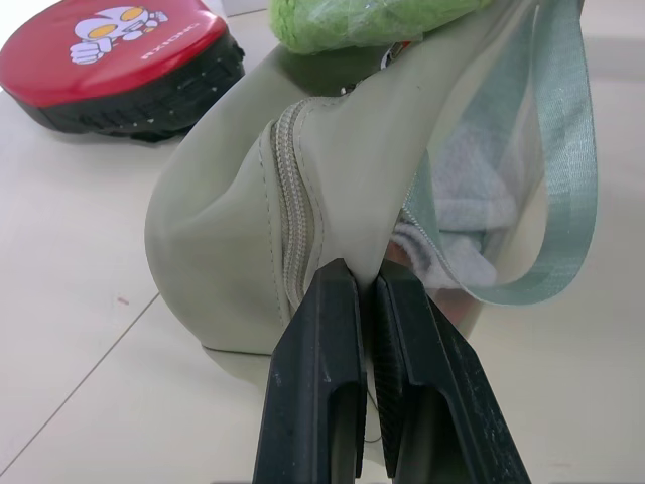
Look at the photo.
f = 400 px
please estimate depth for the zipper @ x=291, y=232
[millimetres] 106 mm or so.
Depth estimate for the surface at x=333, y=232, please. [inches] Maybe 4 in.
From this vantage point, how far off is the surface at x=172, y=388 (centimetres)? I'd estimate 22 cm.
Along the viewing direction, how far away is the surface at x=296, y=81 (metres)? Estimated at 0.13 m.
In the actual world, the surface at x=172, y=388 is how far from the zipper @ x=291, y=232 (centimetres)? Straight line: 16 cm.
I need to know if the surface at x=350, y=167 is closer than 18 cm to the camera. yes
